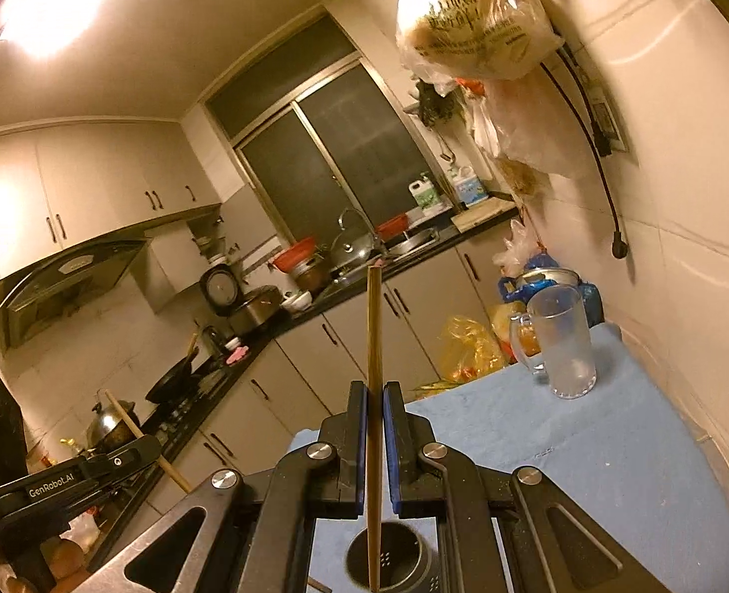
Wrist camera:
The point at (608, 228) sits 0.48 meters from the camera.
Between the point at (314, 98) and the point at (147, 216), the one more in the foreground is the point at (147, 216).
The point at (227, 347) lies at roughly 1.73 meters from the camera.
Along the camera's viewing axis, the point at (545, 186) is 0.74 meters out.
